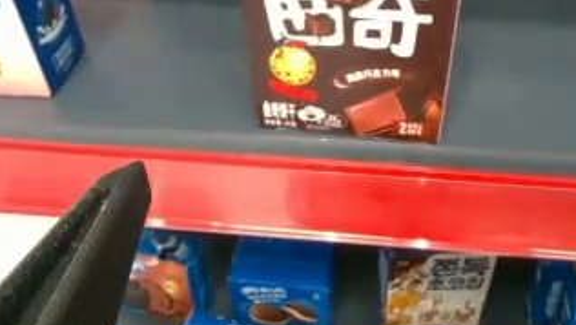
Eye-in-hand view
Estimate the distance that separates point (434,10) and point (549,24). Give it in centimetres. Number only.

16.3

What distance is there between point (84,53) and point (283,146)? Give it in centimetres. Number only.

14.8

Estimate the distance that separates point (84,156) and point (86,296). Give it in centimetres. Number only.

21.4

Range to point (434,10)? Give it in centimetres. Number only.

23.4

